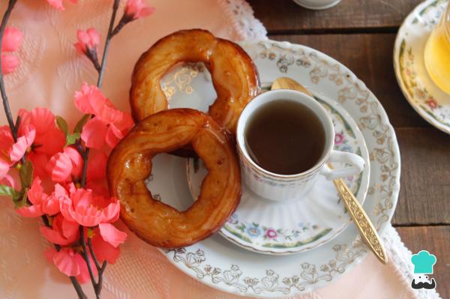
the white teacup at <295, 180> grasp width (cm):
7.2
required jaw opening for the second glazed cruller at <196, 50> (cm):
8.9
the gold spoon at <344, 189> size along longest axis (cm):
14.4
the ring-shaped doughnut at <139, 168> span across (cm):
9.4
